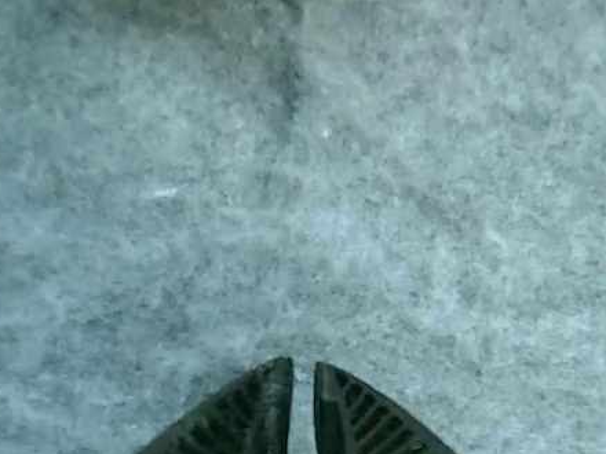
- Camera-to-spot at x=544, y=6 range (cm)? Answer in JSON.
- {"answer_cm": 14.8}
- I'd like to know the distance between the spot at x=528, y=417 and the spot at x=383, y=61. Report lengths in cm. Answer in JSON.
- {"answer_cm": 8.7}
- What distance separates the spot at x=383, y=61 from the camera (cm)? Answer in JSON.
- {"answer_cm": 14.4}
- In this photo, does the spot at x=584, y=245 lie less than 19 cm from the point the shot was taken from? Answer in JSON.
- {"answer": true}
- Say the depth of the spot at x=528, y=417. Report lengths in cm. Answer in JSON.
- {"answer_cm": 13.2}
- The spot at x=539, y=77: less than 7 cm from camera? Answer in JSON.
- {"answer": false}
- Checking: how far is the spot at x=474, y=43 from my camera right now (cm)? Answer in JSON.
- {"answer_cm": 14.6}
